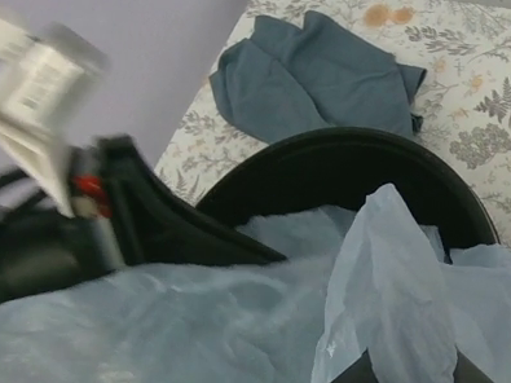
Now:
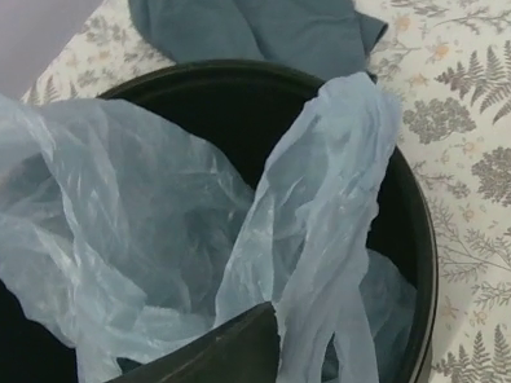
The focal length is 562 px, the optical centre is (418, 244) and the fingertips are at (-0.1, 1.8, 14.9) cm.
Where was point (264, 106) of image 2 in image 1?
[334, 161]
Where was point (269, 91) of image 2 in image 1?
[336, 148]
